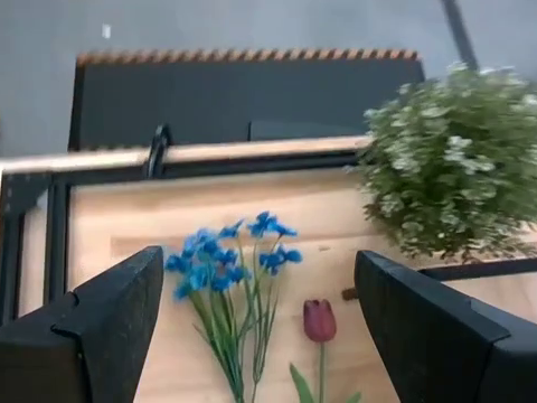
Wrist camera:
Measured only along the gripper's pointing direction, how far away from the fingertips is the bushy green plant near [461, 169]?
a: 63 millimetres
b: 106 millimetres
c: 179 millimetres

c

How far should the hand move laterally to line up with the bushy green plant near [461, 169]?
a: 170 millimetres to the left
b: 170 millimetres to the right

b

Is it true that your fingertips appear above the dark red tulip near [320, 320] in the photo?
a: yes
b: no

a

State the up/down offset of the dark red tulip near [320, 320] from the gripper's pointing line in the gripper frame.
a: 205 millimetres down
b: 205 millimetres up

a

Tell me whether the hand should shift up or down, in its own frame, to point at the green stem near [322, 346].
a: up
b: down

b

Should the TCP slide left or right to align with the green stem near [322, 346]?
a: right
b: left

a

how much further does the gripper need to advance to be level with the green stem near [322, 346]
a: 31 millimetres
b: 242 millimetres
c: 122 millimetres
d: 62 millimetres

b

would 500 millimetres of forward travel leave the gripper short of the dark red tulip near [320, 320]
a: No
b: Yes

a

